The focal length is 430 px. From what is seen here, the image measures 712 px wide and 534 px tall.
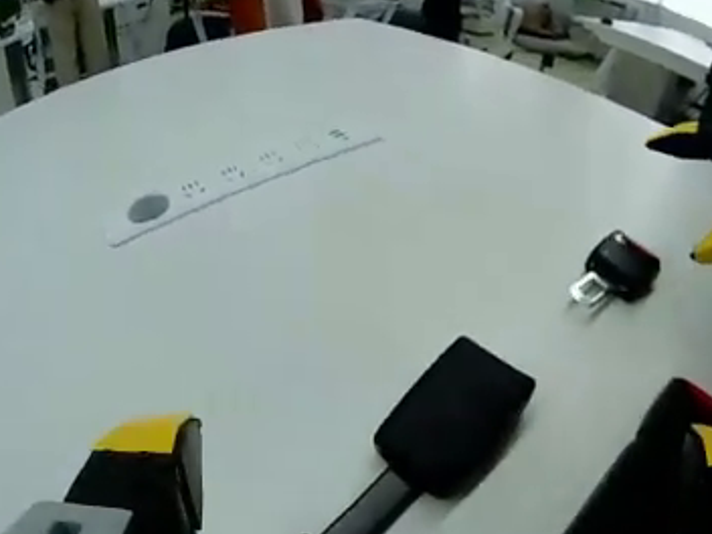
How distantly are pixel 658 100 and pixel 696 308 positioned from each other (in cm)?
220.7

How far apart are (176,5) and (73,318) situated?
3.230 m

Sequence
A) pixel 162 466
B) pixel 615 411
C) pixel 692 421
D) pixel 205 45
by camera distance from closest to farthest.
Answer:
1. pixel 162 466
2. pixel 692 421
3. pixel 615 411
4. pixel 205 45

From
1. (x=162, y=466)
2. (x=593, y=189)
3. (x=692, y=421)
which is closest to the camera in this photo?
(x=162, y=466)

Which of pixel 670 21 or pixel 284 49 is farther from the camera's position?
pixel 670 21

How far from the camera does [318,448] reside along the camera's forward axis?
0.671 ft

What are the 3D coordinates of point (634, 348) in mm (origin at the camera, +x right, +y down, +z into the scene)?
(181, 59, 239)

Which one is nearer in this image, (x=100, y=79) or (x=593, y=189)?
(x=593, y=189)

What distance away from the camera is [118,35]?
89.64 inches

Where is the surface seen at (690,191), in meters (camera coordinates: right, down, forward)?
(0.397, -0.086, 0.395)

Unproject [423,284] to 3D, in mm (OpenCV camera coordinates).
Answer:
(46, 12, 292)

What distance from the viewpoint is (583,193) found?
384mm

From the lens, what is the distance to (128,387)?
0.226 metres

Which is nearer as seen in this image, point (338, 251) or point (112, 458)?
point (112, 458)

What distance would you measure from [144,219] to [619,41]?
203.4 centimetres

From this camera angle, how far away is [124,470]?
7.8 centimetres

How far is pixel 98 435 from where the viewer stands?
7.87 inches

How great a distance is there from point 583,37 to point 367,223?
302.7 cm

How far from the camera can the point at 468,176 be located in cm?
40.1

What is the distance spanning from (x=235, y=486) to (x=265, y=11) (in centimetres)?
241.1

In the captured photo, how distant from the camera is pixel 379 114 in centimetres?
51.4

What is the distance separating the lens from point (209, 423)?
21.3cm

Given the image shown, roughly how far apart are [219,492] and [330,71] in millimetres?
636
